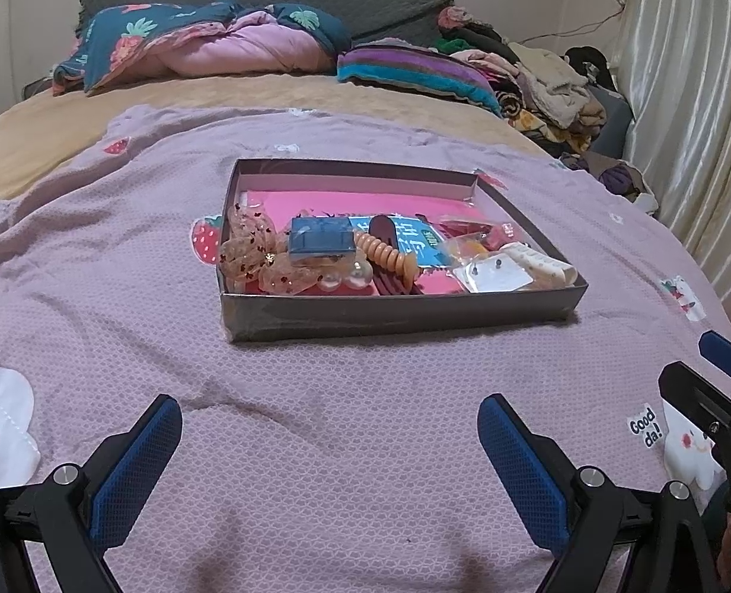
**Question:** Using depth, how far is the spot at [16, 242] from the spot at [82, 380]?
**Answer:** Approximately 19.9 centimeters.

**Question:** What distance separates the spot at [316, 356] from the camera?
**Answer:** Approximately 22.5 centimeters.

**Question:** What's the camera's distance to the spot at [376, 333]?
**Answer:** Approximately 24.6 centimeters.

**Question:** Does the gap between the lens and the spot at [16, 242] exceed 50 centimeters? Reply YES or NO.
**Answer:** NO.

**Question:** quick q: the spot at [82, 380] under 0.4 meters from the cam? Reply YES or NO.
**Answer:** YES.

